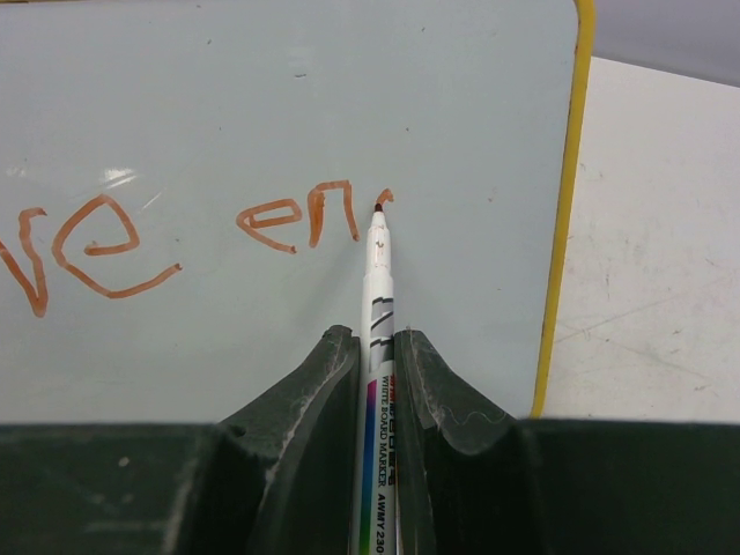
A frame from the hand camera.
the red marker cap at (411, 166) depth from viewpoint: can't see any red marker cap
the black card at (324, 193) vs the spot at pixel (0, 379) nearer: no black card in view
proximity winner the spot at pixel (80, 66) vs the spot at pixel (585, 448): the spot at pixel (585, 448)
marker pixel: (377, 301)
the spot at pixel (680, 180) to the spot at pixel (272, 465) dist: 0.451 m
